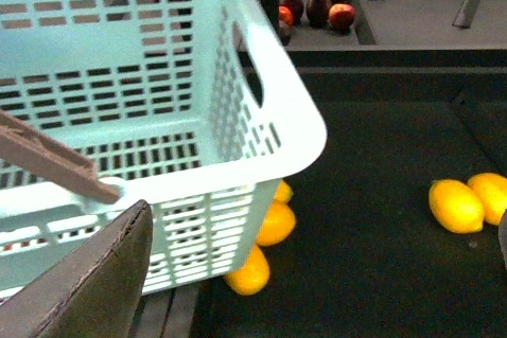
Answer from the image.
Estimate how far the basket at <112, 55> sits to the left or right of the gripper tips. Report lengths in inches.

Left 7.5 inches

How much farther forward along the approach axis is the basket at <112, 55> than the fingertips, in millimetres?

327 millimetres

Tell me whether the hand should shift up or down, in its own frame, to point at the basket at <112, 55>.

Down

